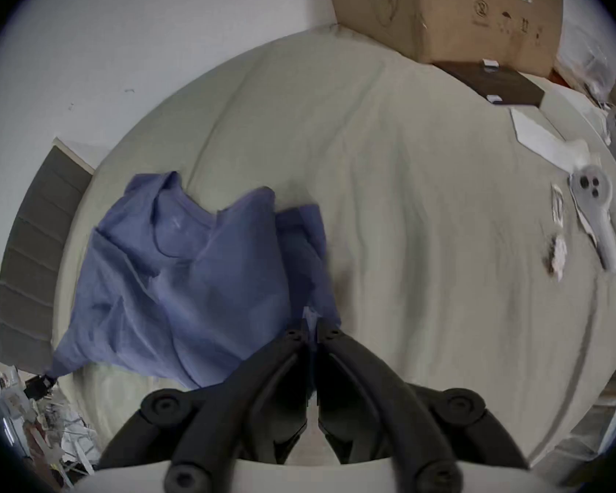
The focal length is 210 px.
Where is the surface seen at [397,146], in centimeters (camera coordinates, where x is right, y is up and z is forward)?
(9.0, 9.9, 17.9)

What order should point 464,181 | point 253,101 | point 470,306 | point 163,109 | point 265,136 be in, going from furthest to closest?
1. point 163,109
2. point 253,101
3. point 265,136
4. point 464,181
5. point 470,306

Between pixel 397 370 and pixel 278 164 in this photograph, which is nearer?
pixel 397 370

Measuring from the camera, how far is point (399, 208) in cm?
15.7

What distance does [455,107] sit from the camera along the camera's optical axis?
180 mm

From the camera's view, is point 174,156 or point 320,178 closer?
point 320,178

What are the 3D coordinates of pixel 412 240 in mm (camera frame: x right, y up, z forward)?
(80, 4, 145)

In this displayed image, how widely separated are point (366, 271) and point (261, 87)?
390mm

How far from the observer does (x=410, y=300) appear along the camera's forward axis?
0.130 metres

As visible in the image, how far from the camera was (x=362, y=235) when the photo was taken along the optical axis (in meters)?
0.158

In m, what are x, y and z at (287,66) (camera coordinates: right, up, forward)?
(-0.047, 0.394, 0.340)

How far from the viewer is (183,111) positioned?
1.361 ft

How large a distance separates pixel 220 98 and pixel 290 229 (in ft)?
1.334

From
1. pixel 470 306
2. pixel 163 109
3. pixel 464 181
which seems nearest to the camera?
pixel 470 306

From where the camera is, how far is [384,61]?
0.259 meters

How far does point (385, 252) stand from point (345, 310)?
0.169ft

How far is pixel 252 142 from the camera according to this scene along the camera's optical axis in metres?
0.244

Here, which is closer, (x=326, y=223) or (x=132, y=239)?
(x=326, y=223)

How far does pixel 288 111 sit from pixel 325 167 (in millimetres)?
135

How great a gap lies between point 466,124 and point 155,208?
0.412 meters

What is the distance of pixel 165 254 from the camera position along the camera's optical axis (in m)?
0.205

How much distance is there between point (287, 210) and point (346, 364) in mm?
135

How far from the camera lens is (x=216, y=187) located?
0.229 meters
